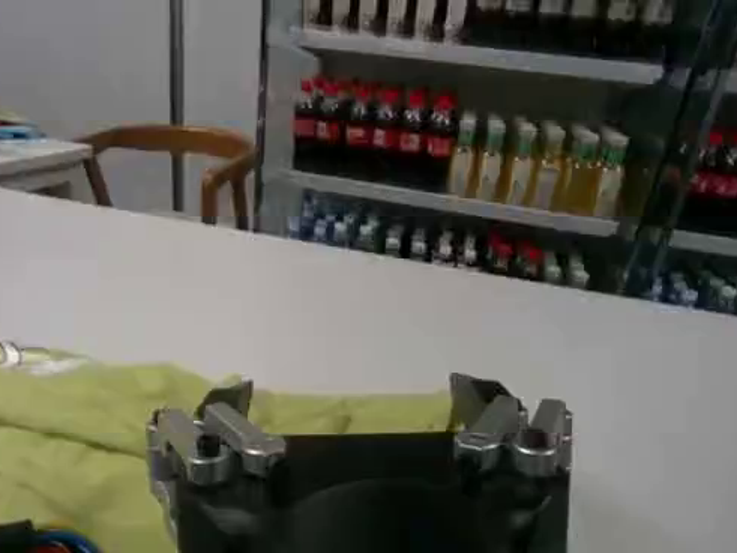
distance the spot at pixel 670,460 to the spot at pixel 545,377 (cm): 10.3
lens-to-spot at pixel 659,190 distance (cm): 115.0
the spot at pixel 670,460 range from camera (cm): 33.7
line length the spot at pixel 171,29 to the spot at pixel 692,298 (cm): 196.5
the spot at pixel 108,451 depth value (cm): 28.0
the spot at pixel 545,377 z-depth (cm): 41.4
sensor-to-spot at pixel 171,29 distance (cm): 188.1
